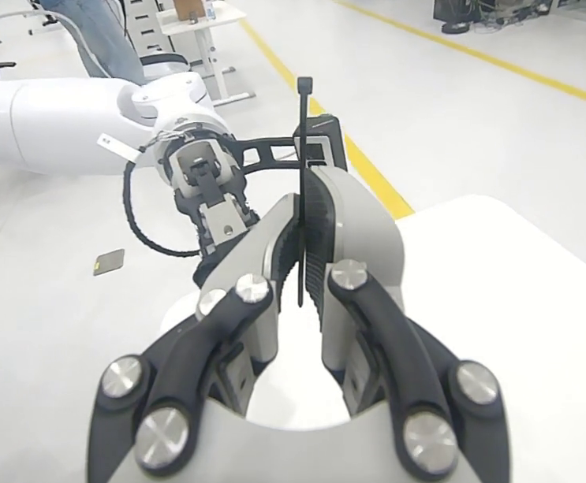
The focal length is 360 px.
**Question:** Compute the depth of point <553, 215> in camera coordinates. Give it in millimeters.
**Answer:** 1426 millimeters.

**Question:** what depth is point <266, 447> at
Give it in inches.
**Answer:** 2.5 inches.

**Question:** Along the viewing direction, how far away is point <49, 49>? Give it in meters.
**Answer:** 4.215 meters.

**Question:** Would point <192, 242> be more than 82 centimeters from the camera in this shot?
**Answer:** Yep.

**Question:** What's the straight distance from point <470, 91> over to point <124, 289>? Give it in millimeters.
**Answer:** 2358 millimeters.

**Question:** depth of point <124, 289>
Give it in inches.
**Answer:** 59.1 inches.

